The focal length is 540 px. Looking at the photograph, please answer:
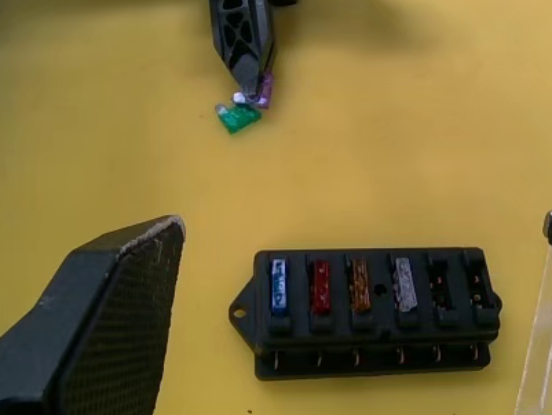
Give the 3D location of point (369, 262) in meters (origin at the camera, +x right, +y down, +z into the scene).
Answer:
(0.035, 0.020, 0.200)

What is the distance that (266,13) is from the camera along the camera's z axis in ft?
0.83

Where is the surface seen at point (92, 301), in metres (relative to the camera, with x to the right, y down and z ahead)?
(-0.022, 0.011, 0.069)

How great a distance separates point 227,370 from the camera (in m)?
0.20

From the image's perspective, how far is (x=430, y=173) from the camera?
24.7cm

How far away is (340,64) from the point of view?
0.28 m

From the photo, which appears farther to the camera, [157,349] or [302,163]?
[302,163]

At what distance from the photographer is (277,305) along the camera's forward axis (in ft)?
0.61

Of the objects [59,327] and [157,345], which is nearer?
[59,327]

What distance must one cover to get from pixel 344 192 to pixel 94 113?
0.12m

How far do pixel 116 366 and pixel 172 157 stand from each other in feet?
0.58

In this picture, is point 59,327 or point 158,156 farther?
point 158,156

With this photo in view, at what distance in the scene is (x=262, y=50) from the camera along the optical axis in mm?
250

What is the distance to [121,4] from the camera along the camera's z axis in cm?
28.8

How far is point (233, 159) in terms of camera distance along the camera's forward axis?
0.801 ft

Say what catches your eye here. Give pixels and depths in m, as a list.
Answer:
- green fuse (238, 117): 0.251 m
- fuse box (375, 313): 0.189 m

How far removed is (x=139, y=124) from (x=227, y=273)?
3.28 inches

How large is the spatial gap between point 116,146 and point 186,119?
0.03 metres
